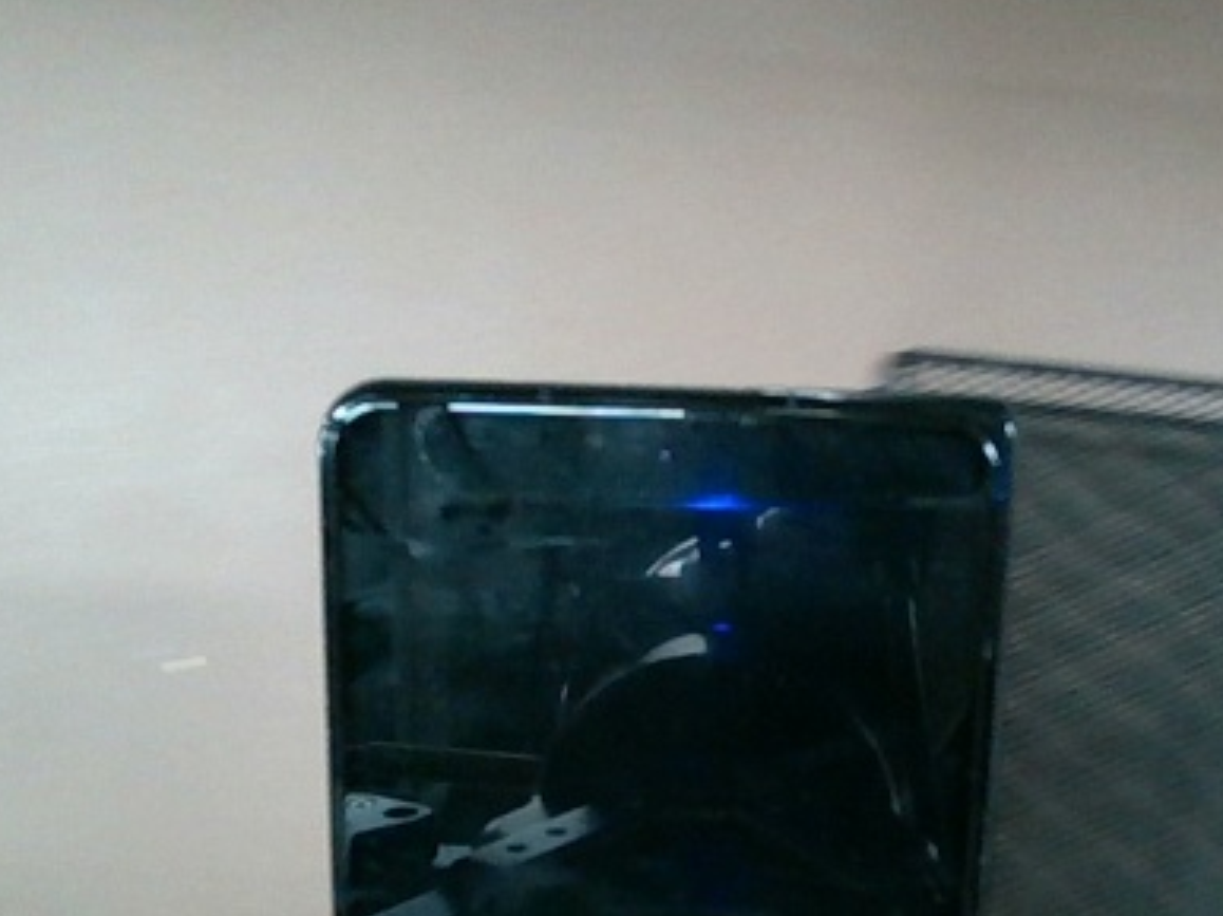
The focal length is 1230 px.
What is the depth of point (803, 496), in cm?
12.7
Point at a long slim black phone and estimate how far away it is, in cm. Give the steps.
Location: (663, 645)
Endpoints: (338, 888), (975, 896)
Span in pixels = sqrt((975 - 338)^2 + (896 - 888)^2) = 637 px
Physical span: about 7.0 cm
Distance from the camera = focal length * physical span / span in pixels = 1230 * 7.0 / 637 = 13.5 cm
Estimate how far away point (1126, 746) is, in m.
0.367
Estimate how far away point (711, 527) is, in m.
0.127
